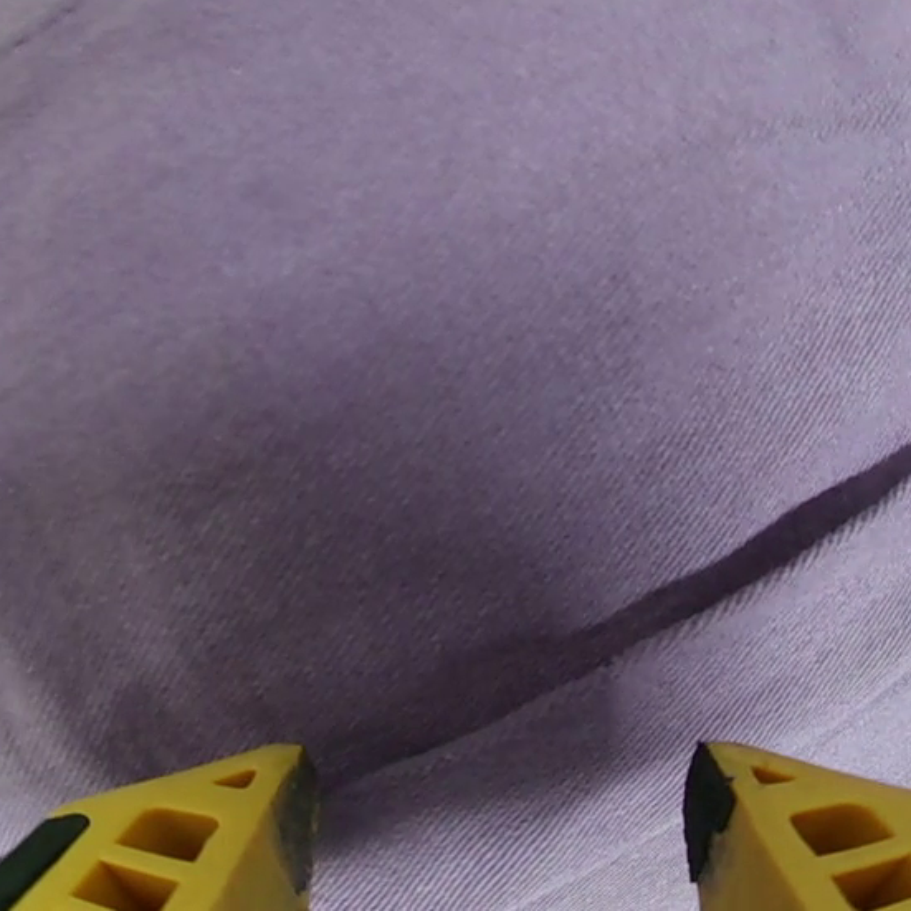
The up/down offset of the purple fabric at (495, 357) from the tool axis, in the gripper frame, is 0.049 m up.
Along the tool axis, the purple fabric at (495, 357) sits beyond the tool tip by 0.031 m.
